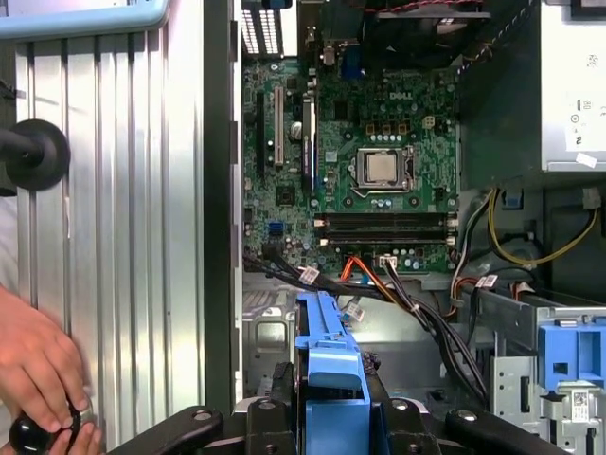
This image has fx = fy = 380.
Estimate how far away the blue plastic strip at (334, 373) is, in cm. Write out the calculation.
Real size ~ 1.8 cm
Endpoints: (308, 376), (363, 371)
Apparent size = sqrt((363 - 308)**2 + (376 - 371)**2) = 55 px
Distance from the camera = focal length * real size / apparent size = 380 * 1.8 / 55 = 12.4 cm
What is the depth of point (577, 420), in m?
0.285
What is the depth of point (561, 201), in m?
0.406
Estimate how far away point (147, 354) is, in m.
0.442
